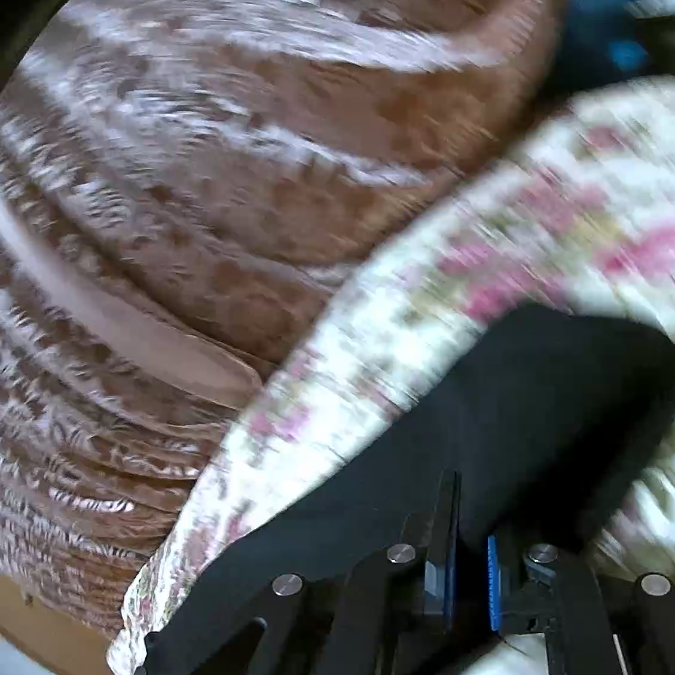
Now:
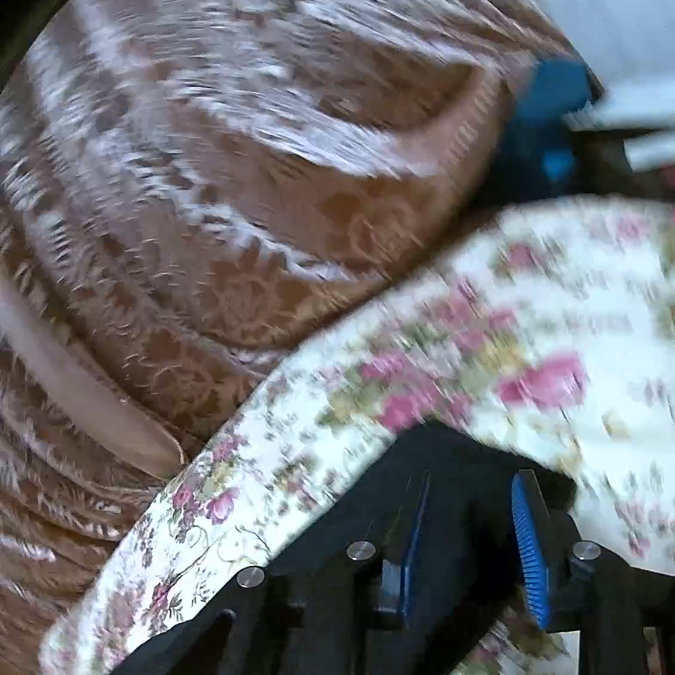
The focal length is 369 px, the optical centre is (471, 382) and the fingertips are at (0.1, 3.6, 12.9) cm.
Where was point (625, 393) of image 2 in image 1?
out of view
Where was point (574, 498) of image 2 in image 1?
out of view
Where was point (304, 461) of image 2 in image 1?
[383, 364]
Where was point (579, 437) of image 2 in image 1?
out of view
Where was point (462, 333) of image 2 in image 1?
[550, 217]
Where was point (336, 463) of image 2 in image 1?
[419, 361]
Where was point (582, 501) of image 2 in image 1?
out of view
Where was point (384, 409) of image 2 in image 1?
[471, 301]
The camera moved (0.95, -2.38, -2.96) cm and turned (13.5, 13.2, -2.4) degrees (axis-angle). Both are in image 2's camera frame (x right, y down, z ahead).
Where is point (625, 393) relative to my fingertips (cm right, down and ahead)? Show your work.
Match in image 1: out of view, so can't triangulate
Estimated depth ≈ 20.6 cm
Right of the camera ≈ 9.2 cm
Down from the camera ≈ 0.7 cm
From the fingertips = (right, down, depth) − fingertips = (9.2, 0.7, 20.6) − (0.1, 3.6, 12.9) = (9.1, -2.9, 7.7) cm
If I closed now, would that point be between the fingertips? no
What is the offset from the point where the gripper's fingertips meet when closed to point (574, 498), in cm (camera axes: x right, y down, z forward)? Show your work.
Match in image 1: out of view, so can't triangulate
Estimated depth ≈ 17.3 cm
Right of the camera ≈ 5.2 cm
Down from the camera ≈ 5.8 cm
From the fingertips = (right, down, depth) − fingertips = (5.2, 5.8, 17.3) − (0.1, 3.6, 12.9) = (5.1, 2.2, 4.4) cm
If I closed now, would that point be between the fingertips? no
